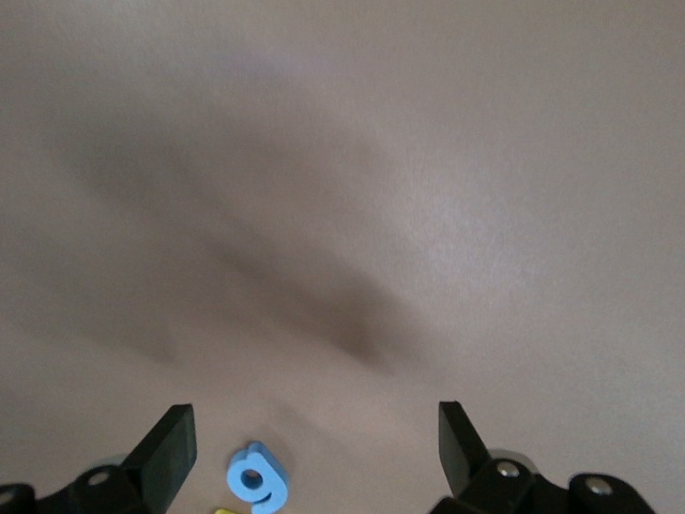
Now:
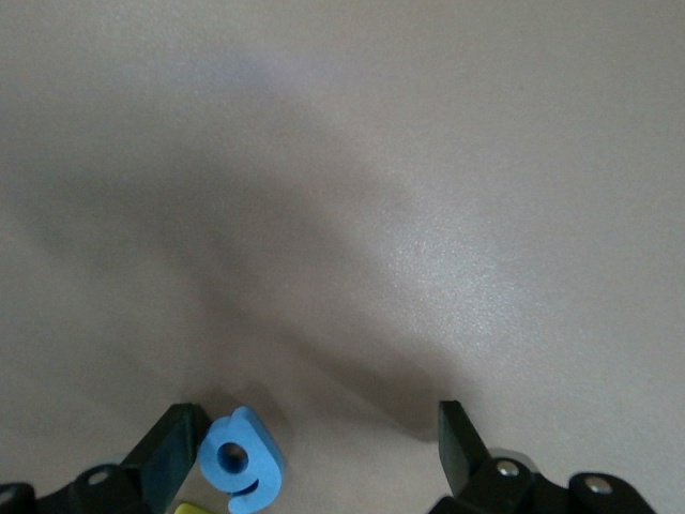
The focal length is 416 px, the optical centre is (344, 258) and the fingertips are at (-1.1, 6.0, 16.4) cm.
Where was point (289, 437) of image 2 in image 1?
[292, 461]
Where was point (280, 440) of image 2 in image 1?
[285, 464]
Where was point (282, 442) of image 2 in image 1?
[286, 465]
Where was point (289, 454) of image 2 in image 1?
[293, 473]
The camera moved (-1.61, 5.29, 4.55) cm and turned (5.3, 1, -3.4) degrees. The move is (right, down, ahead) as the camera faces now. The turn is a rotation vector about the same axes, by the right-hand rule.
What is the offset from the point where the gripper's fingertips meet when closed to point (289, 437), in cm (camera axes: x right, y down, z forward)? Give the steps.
In image 1: (292, 461)
Lens distortion: small
Corrected for the turn = (292, 461) rotated by (-5.3, -1, 3.4) degrees = (268, 508)
Shift in y = 508 - 437 = 71 px
Pixels from centre = 508 - 258 = 250 px
Depth = (focal length * move down - pixels from centre * move ahead) / shift = (416 * 5.29 - 250 * 4.55) / 71 = (2200.64 - 1137.5) / 71 = 1063.14 / 71 = 15.0 cm
Right of the camera = (x - centre x) * depth / focal length = (289 - 344) * 15.0 / 416 = -2.0 cm
Down from the camera = (y - centre y) * depth / focal length = (437 - 258) * 15.0 / 416 = 6.5 cm
From the fingertips = (right, down, depth) - fingertips = (-2.0, 6.5, 15.0) - (-1.1, 6.0, 16.4) = (-0.9, 0.5, -1.4) cm
Between the fingers? yes
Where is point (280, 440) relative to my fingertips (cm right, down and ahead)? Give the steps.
In image 1: (285, 464)
Lens distortion: small
Corrected for the turn = (285, 464) rotated by (-5.3, -1, 3.4) degrees = (260, 511)
Shift in y = 511 - 440 = 71 px
Pixels from centre = 511 - 258 = 253 px
Depth = (focal length * move down - pixels from centre * move ahead) / shift = (416 * 5.29 - 253 * 4.55) / 71 = (2200.64 - 1151.15) / 71 = 1049.49 / 71 = 14.8 cm
Right of the camera = (x - centre x) * depth / focal length = (280 - 344) * 14.8 / 416 = -2.3 cm
Down from the camera = (y - centre y) * depth / focal length = (440 - 258) * 14.8 / 416 = 6.5 cm
From the fingertips = (right, down, depth) - fingertips = (-2.3, 6.5, 14.8) - (-1.1, 6.0, 16.4) = (-1.2, 0.5, -1.6) cm
Between the fingers? yes
